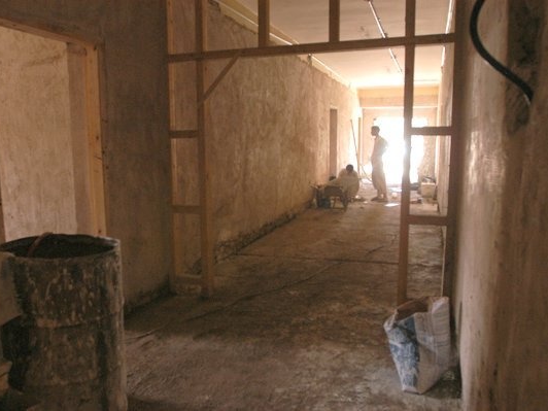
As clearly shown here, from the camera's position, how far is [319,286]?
4339mm

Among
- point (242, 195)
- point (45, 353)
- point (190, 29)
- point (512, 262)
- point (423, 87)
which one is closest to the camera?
point (512, 262)

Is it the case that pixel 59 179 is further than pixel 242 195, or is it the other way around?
pixel 242 195

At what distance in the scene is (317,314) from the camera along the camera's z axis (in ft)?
12.0

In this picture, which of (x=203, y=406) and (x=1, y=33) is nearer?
(x=203, y=406)

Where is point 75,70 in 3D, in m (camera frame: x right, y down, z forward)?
(-1.45, -0.98, 3.21)

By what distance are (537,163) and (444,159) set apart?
6.22 meters

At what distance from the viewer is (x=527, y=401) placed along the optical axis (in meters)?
1.03

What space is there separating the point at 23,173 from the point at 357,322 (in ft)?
9.82

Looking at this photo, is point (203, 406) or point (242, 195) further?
point (242, 195)

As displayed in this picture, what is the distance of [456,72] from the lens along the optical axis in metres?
3.14

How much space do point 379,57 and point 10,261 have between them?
870 centimetres

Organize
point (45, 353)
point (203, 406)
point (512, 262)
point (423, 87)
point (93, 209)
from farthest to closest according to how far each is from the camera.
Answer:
point (423, 87), point (93, 209), point (203, 406), point (45, 353), point (512, 262)

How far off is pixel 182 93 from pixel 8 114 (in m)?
1.47

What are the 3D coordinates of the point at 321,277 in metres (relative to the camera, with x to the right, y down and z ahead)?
(0.50, 0.76, 4.63)

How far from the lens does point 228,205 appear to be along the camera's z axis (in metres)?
5.34

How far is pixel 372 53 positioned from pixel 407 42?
6010 millimetres

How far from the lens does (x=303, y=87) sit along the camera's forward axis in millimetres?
8356

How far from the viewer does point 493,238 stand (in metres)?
1.56

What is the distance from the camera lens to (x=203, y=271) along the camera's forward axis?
3988 millimetres

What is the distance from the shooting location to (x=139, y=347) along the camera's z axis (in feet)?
10.1

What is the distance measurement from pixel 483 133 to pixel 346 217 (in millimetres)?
6108

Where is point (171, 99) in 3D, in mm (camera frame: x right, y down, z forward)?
(-905, -937, 3890)
